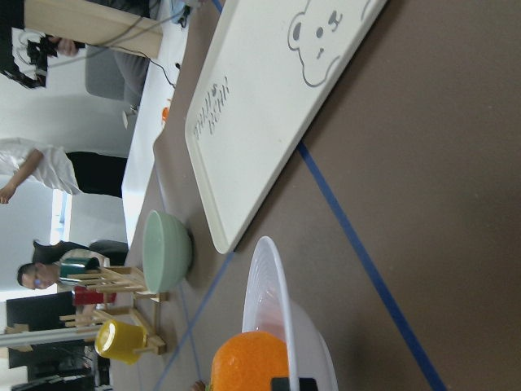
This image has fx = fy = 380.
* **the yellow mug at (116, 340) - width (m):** 0.093
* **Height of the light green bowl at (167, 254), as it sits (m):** 0.057
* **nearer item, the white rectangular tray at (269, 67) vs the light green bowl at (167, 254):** white rectangular tray
